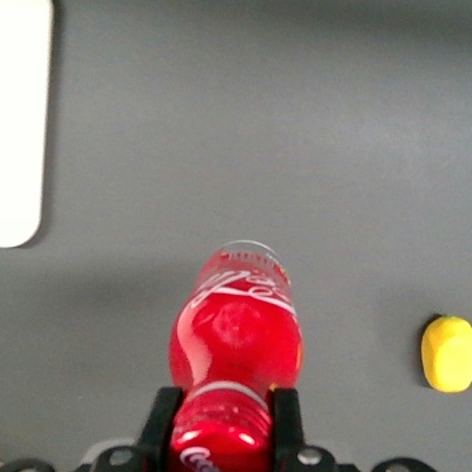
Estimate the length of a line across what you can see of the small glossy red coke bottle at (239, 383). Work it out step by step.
Real size ~ 3.9 cm
Edge pixels: (174, 382), (295, 384)
Size in the image = sqrt((295 - 174)**2 + (384 - 382)**2) = 121 px
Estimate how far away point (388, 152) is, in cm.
52.8
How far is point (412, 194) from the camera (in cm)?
53.5
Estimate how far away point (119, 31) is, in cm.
50.3
